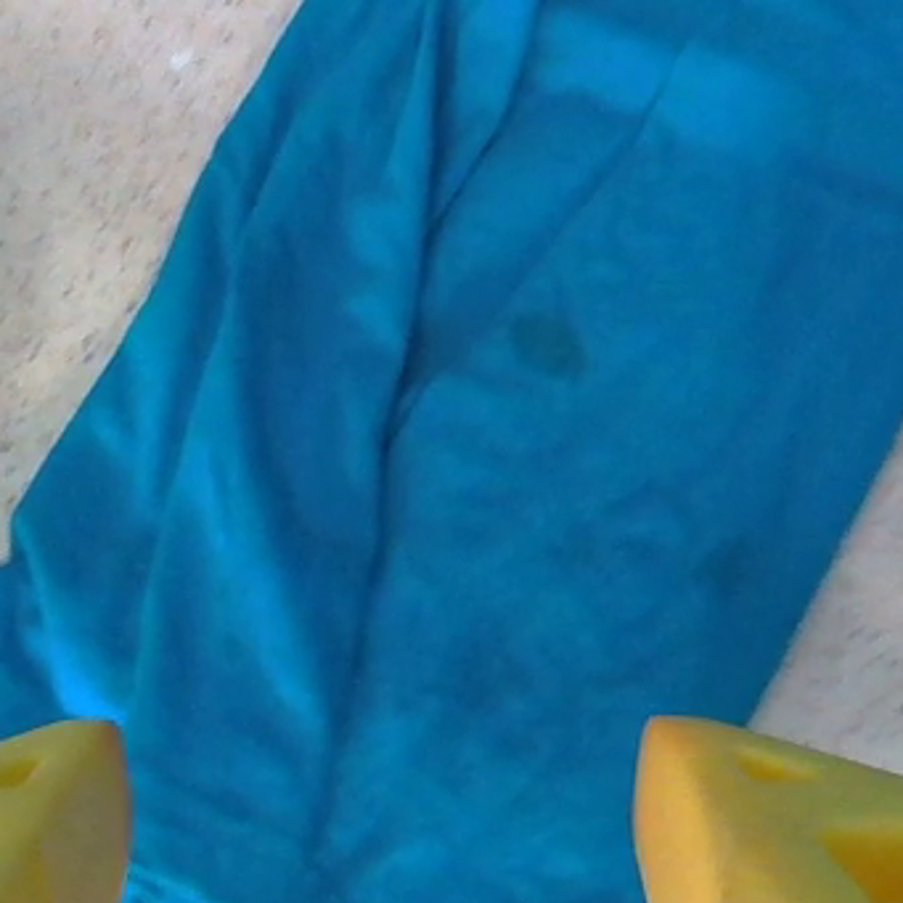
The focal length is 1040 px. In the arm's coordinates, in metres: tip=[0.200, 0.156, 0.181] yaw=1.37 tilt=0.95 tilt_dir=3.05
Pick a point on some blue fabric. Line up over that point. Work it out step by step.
Blue fabric: pixel (599, 215)
Where the gripper would land: (496, 868)
Gap right in the picture: about 0.044 m
Gap up in the picture: about 0.177 m
Picture right, in the arm's axes = (cos(yaw), sin(yaw)) = (cos(1.37), sin(1.37)) = (0.199, 0.980)
Picture up, in the arm's axes = (-sin(yaw), cos(yaw)) = (-0.980, 0.199)
Move = gap right * picture right + gap up * picture up = 0.044 * (0.199, 0.980) + 0.177 * (-0.980, 0.199) = (-0.165, 0.078) m
Goal = tip + move = (0.200, 0.156) + (-0.165, 0.078) = (0.035, 0.234) m
Length of the move = sqrt((-0.165)^2 + 0.078^2) = 0.183 m
Already lined up (within 0.02 m)? 0.183 >= 0.02, so no
